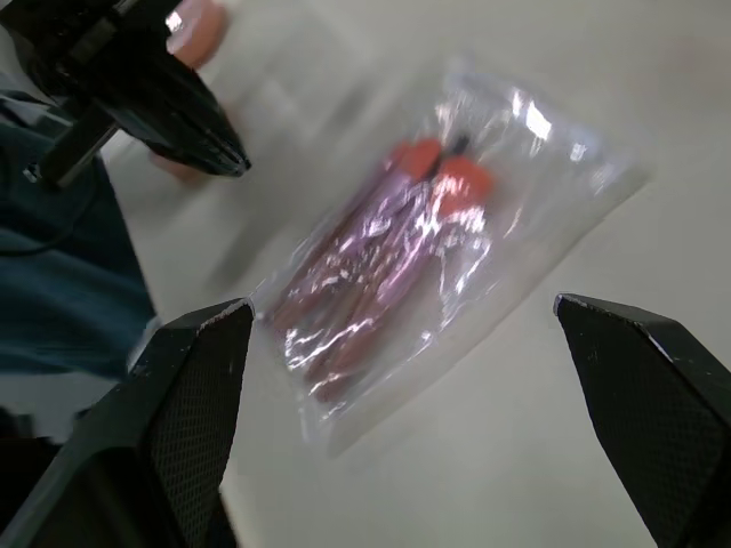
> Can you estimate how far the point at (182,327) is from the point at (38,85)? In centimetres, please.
16.2 cm
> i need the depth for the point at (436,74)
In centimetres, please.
19.2 cm
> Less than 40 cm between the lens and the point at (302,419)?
yes
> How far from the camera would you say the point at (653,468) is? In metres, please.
0.070 m
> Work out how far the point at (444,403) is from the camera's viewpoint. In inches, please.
6.1 in
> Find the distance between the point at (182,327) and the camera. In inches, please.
3.0 in
